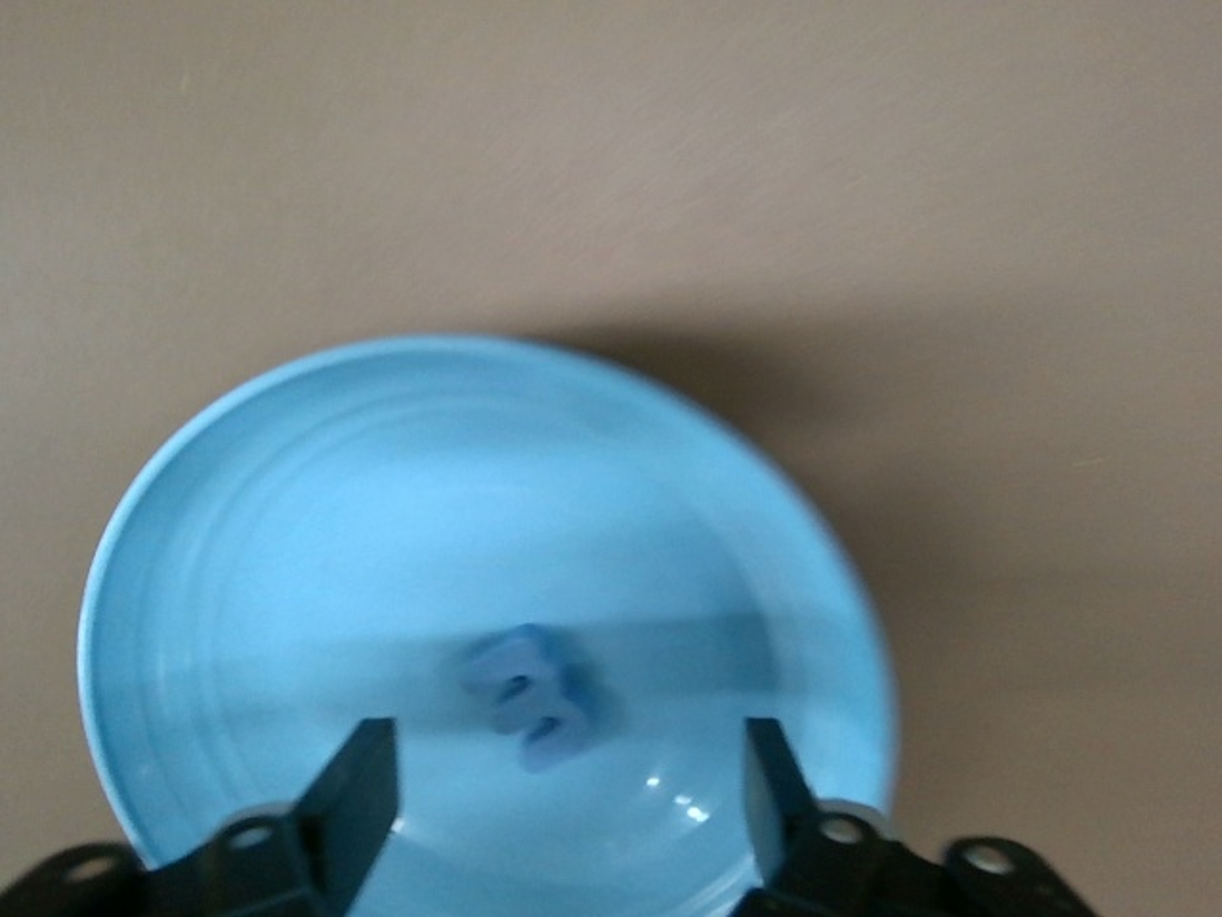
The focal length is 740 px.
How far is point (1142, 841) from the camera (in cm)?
20.0
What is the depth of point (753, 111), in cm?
16.2
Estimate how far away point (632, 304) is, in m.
0.174
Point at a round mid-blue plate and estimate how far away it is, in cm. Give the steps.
Pixel: (396, 501)
Opposite edges: (81, 626), (875, 626)
Size in pixels = 875 - 81 = 794 px
Physical size: about 18.6 cm
Distance = focal length * physical size / size in pixels = 740 * 18.6 / 794 = 17.3 cm
